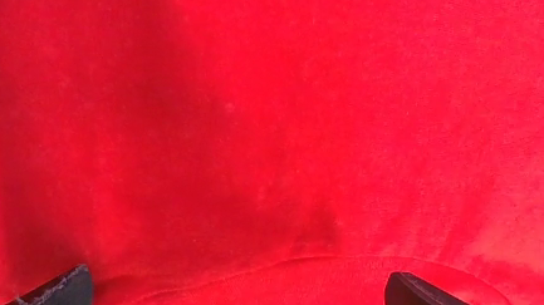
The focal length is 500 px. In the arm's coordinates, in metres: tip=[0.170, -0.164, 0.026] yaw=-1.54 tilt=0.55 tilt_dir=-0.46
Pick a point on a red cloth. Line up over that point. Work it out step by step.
Red cloth: at (250, 117)
Where the gripper would land: (230, 258)
Error right in the image ≈ 0.005 m
Error up in the image ≈ 0.046 m
Image right, in the arm's axes = (cos(yaw), sin(yaw)) = (cos(-1.54), sin(-1.54)) = (0.031, -1.000)
Image up, in the arm's axes = (-sin(yaw), cos(yaw)) = (1.000, 0.031)
Move = error right × image right + error up × image up = 0.005 × (0.031, -1.000) + 0.046 × (1.000, 0.031) = (0.046, -0.004) m
Goal = tip + move = (0.170, -0.164) + (0.046, -0.004) = (0.216, -0.168) m
Distance to move = √(0.046² + (-0.004)²) = 0.046 m
Lined up before moving (within 0.02 m)? 0.046 ≥ 0.02, so no
